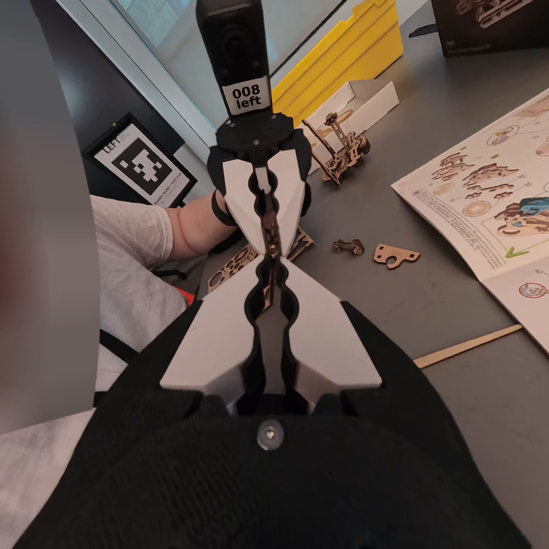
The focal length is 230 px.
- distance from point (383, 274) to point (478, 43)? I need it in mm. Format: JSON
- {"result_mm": 341}
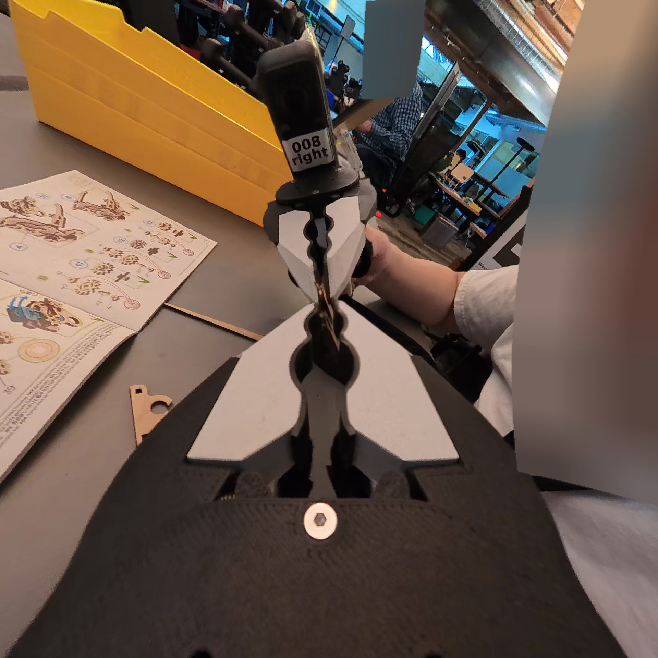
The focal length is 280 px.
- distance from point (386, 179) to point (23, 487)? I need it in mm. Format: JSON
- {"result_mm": 2136}
